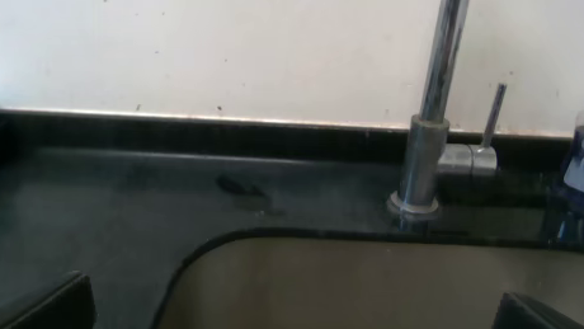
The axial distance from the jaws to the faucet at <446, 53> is 12in.
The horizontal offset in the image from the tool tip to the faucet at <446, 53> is 5in right.
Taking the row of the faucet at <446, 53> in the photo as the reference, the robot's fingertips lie below it.
